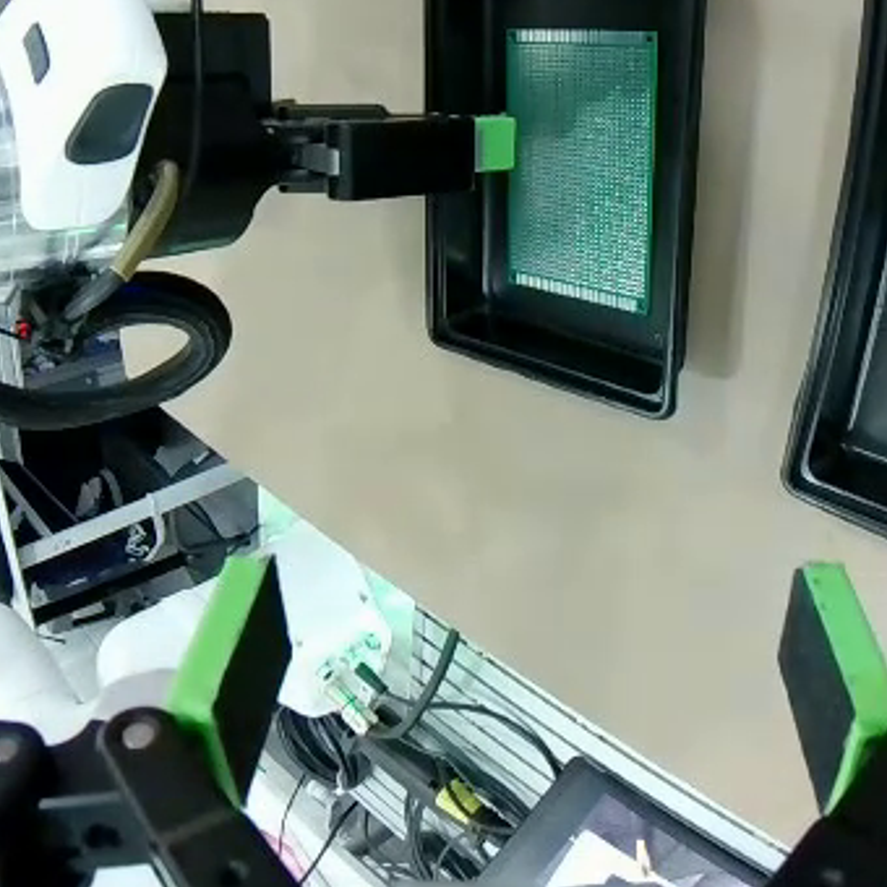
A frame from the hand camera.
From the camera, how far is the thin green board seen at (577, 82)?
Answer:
39.3cm
